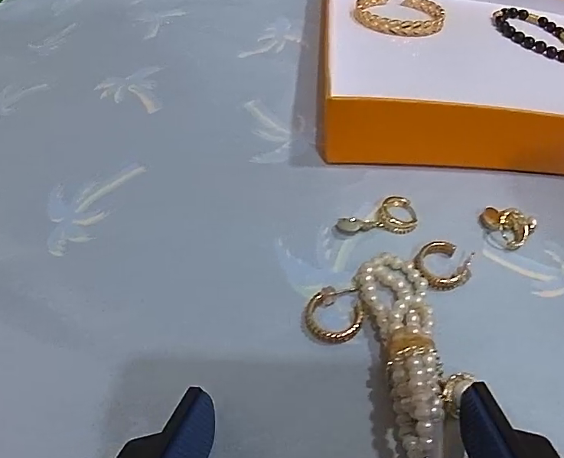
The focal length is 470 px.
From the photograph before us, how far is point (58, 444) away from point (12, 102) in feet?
0.73

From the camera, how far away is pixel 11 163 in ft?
0.69

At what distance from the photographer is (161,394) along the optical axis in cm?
13.0

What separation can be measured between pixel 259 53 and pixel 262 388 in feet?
0.64

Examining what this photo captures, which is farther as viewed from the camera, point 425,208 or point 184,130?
point 184,130

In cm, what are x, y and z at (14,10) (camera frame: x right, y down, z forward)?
(-26.4, -21.5, 36.8)

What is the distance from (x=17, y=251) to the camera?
171 millimetres

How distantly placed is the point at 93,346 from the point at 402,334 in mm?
97

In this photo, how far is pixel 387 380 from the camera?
0.13 m

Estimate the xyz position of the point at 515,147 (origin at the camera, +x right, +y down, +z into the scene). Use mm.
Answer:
(93, -34, 171)

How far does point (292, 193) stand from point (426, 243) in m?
0.05

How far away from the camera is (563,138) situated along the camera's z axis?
16.4cm

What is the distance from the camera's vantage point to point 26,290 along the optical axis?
158 mm

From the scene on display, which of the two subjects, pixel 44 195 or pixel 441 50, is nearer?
pixel 44 195

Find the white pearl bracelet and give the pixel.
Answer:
[402, 358]

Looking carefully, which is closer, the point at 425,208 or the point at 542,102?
the point at 425,208

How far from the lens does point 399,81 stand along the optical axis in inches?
9.10

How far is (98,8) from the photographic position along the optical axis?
33.8 centimetres
